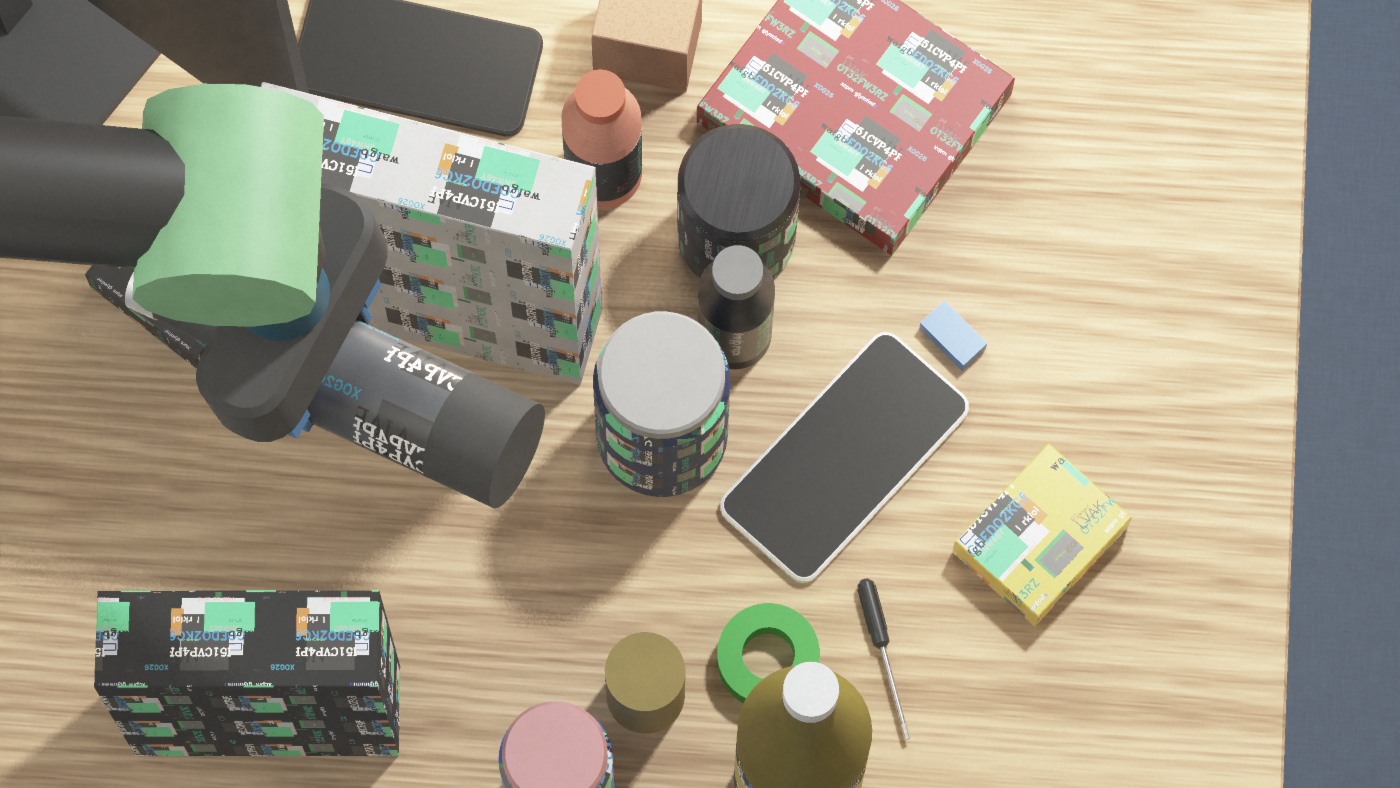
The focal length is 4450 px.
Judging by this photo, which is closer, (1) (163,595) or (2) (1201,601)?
(1) (163,595)

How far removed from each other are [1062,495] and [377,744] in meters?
0.441

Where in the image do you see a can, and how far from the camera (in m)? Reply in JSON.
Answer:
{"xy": [737, 197], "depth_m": 2.665}

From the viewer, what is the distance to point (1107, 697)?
8.848 ft

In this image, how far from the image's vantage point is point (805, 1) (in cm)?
278.2

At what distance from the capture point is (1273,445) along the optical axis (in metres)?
2.740

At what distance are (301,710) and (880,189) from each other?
0.499m

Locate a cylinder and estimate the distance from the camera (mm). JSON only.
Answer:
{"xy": [645, 682], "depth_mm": 2629}

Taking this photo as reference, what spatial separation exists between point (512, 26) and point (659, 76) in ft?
0.330

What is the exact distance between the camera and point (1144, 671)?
2.701 metres

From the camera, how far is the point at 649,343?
8.547 ft

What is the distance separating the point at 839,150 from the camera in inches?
108.48

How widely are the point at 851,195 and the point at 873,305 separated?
71mm

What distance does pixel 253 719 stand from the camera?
257.6cm

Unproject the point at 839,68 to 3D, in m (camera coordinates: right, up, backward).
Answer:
(0.087, 0.203, -2.770)

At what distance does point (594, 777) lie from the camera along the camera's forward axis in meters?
2.541

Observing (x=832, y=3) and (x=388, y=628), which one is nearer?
(x=388, y=628)

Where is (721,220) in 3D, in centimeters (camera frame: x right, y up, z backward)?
(1.3, 10.4, -266.1)
